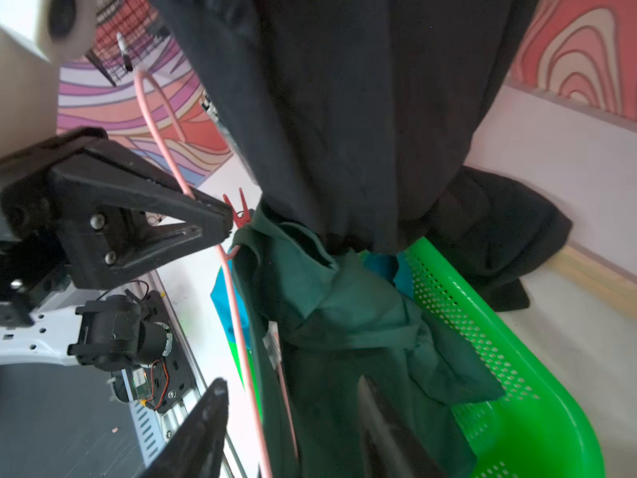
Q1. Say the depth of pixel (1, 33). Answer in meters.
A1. 0.093 m.

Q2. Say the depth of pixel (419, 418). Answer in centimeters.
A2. 27.0 cm.

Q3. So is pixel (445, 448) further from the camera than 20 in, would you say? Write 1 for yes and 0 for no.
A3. 0

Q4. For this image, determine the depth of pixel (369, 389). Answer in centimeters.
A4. 8.8 cm.

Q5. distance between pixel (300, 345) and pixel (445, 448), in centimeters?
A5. 17.9 cm.

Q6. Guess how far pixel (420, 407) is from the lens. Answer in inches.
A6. 10.8 in.

